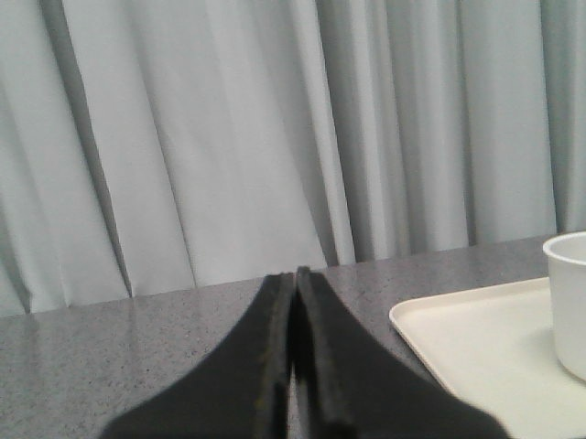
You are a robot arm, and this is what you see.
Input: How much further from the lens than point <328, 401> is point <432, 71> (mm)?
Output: 572 mm behind.
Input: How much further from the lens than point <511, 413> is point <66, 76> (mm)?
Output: 319 mm behind.
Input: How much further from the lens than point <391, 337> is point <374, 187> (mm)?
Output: 252 mm behind.
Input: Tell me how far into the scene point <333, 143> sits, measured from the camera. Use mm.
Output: It's 637 mm away.
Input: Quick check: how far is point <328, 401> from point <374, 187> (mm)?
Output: Looks like 607 mm.
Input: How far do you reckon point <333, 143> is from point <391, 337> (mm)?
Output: 310 mm
